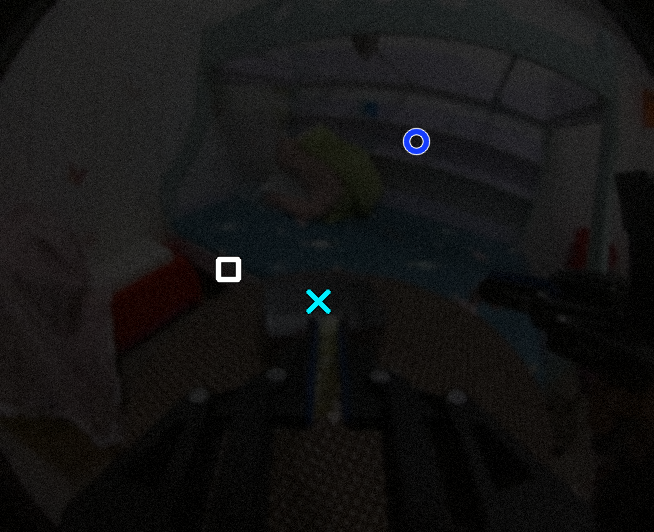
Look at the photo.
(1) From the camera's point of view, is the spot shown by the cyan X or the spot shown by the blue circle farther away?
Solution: spot shown by the blue circle
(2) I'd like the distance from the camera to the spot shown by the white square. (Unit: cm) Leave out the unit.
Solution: 106.2
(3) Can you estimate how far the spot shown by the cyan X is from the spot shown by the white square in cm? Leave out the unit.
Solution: 82.0
